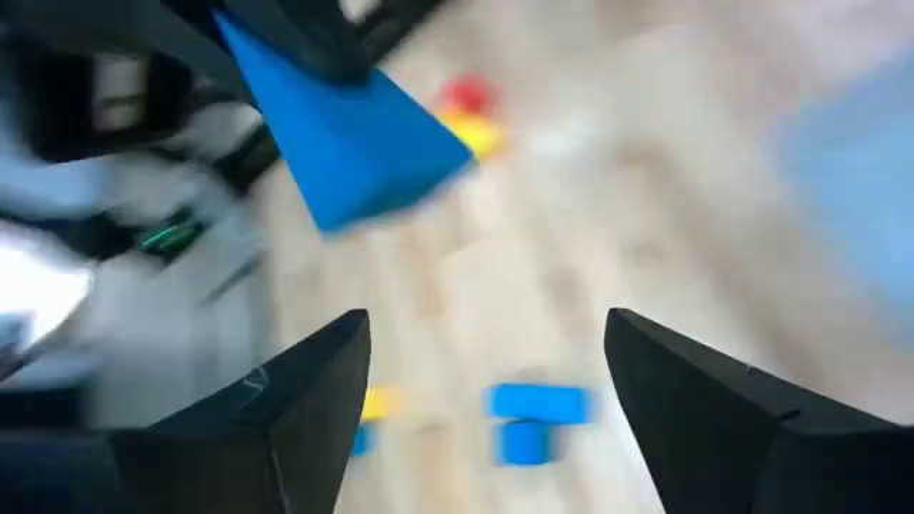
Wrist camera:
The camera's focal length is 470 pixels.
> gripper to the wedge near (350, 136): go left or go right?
left
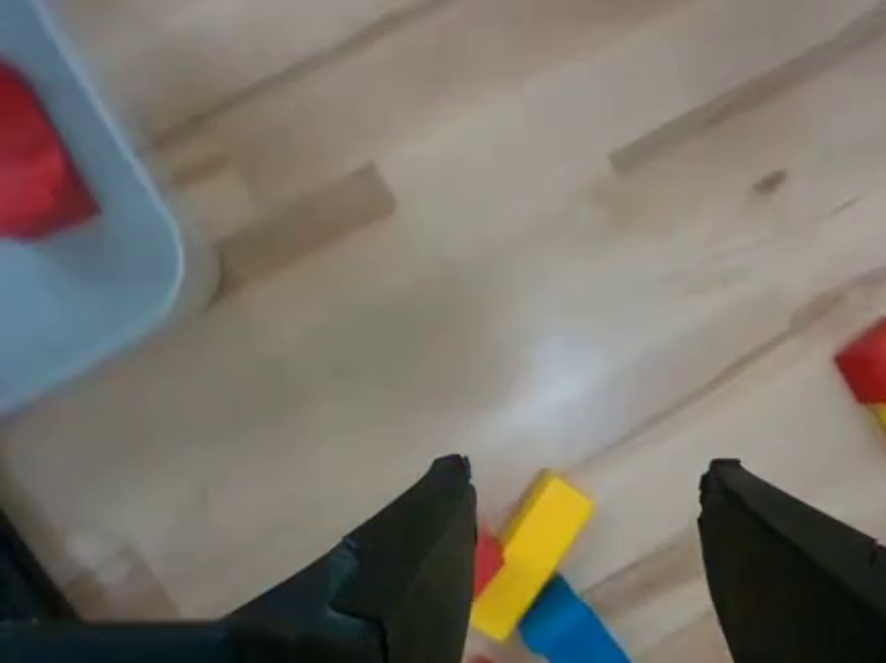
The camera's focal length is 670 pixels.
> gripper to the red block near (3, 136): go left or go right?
left
